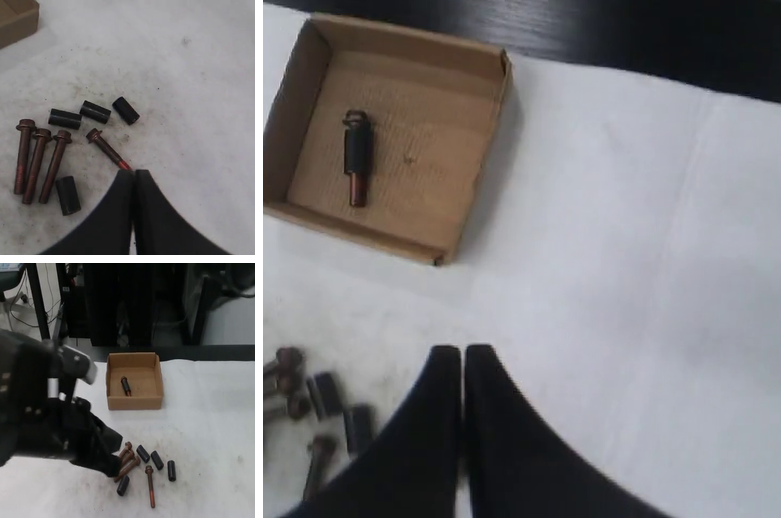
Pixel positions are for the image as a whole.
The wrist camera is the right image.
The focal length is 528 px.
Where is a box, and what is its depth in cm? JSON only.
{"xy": [344, 229], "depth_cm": 38.6}
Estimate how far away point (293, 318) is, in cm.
41.7
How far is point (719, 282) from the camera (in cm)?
34.9
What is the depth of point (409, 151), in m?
0.408
